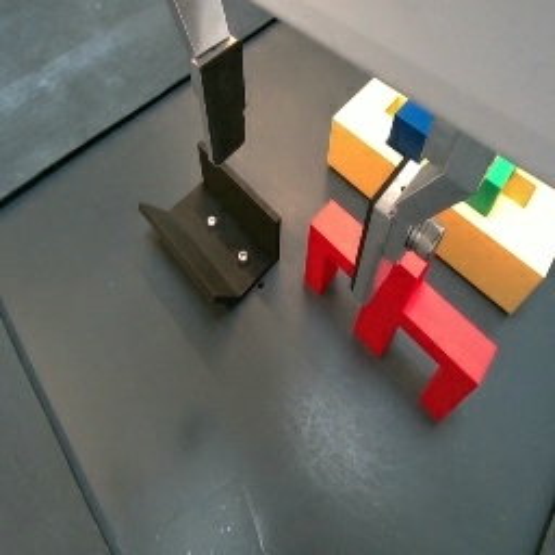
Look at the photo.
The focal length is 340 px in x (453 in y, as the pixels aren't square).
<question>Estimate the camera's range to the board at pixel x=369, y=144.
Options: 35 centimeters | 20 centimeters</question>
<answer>35 centimeters</answer>
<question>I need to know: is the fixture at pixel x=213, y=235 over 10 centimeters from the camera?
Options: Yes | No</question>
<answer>Yes</answer>
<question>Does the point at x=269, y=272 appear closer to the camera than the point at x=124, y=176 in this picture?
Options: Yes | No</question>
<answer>Yes</answer>
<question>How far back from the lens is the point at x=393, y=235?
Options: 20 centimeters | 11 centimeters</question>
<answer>11 centimeters</answer>
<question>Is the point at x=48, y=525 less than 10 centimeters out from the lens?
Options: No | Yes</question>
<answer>No</answer>
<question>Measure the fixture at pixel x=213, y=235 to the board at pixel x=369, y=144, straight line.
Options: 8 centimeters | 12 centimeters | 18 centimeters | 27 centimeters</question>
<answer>18 centimeters</answer>
